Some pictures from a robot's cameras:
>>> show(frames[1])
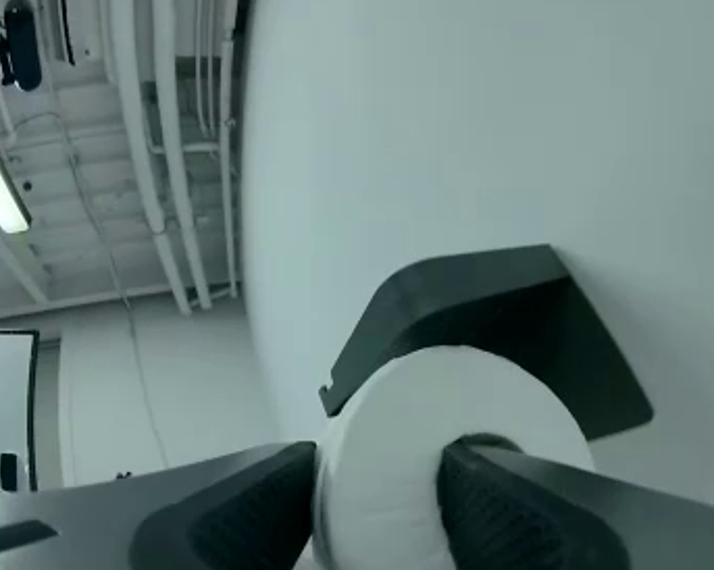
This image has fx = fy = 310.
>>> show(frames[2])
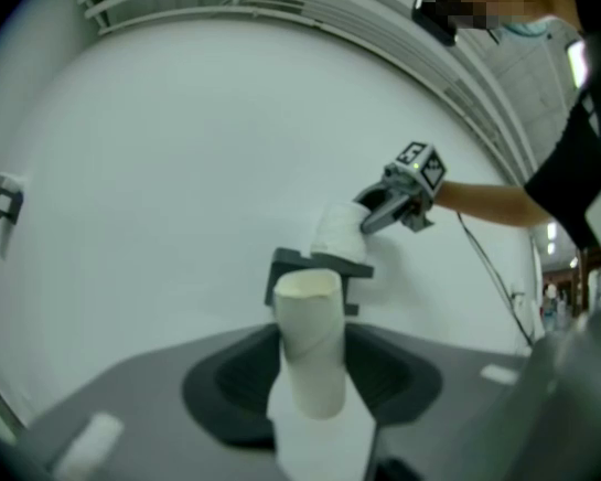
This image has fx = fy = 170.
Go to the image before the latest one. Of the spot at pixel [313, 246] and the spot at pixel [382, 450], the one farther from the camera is the spot at pixel [313, 246].
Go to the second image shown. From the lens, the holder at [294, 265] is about 0.24 m away.
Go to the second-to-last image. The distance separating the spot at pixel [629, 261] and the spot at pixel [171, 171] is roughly 1.81 m.
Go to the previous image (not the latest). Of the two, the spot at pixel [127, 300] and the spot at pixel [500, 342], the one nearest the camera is the spot at pixel [500, 342].
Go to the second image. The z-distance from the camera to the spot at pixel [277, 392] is 0.26 m.
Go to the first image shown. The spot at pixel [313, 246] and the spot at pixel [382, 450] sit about 0.47 m from each other.
